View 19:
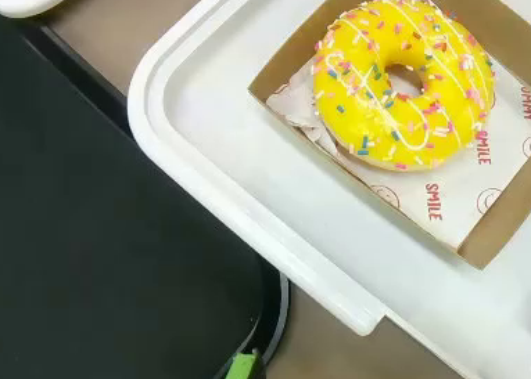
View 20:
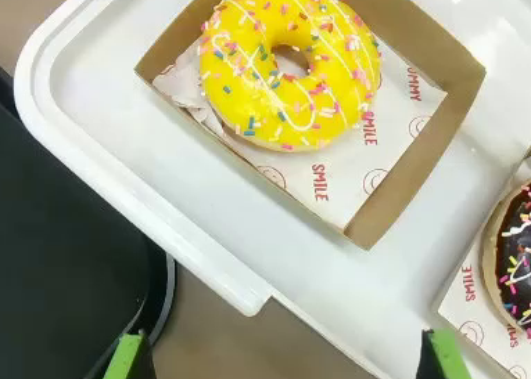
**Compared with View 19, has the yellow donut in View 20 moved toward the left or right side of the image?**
Left.

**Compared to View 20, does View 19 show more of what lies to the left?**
Yes.

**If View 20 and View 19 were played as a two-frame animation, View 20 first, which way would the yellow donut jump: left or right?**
Right.

